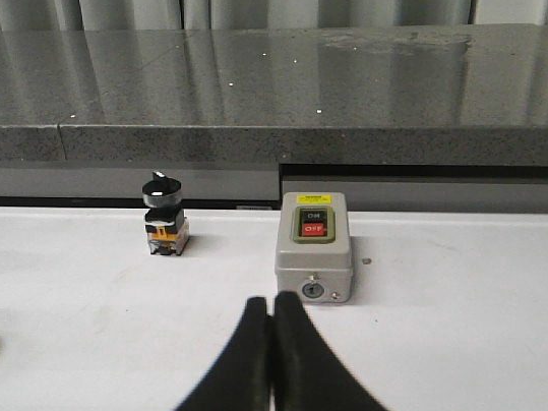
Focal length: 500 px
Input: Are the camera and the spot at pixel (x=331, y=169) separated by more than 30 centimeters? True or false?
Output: true
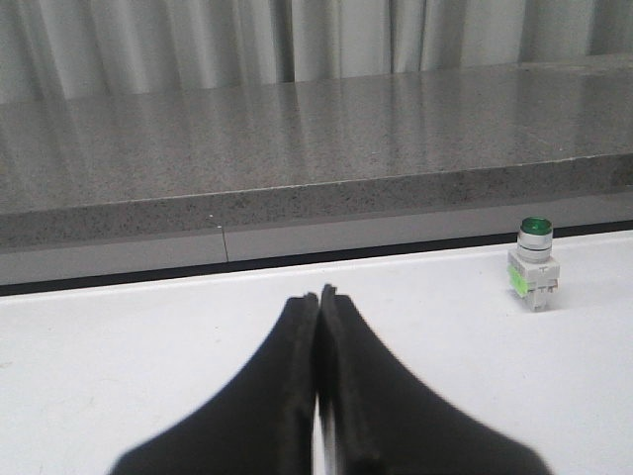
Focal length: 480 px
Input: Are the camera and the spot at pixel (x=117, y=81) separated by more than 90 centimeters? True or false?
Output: true
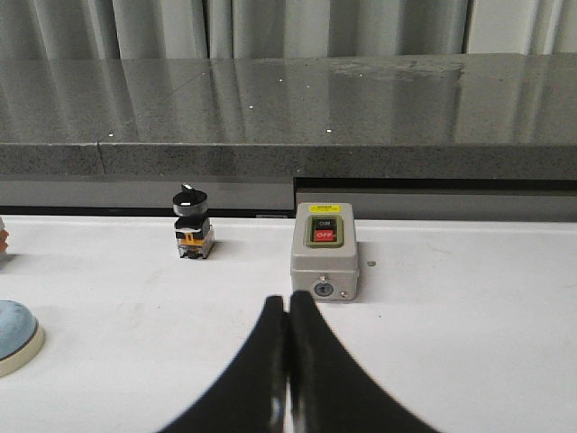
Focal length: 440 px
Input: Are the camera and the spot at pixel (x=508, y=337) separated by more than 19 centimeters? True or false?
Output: true
